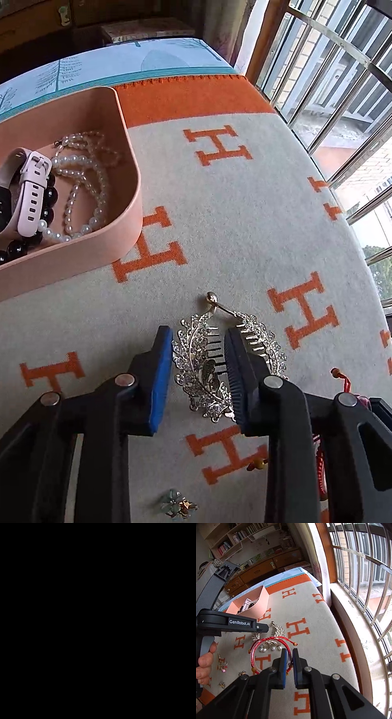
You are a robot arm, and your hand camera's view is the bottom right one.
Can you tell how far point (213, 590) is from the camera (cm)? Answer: 7.9 cm
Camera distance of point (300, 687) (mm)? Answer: 63 mm
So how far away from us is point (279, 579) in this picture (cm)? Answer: 41.1 cm
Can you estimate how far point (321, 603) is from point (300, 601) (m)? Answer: 0.063 m
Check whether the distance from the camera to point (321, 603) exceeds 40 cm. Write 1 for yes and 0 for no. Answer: 0
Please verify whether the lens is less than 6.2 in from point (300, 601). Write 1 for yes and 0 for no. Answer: 0
